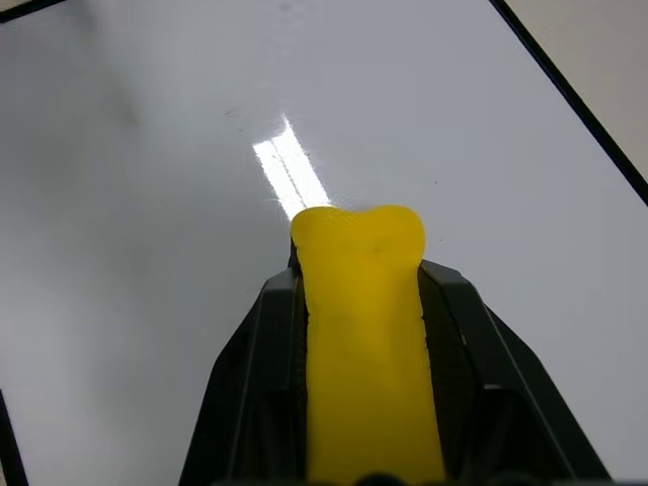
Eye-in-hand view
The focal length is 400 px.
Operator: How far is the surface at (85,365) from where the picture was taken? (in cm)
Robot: 11.1cm
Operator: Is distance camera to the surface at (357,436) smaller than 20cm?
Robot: Yes
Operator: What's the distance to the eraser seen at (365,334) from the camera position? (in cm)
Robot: 8.1cm
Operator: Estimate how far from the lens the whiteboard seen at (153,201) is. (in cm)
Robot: 12.6cm
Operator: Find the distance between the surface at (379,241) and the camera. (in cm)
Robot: 9.5cm
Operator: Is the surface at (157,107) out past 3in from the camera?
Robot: Yes
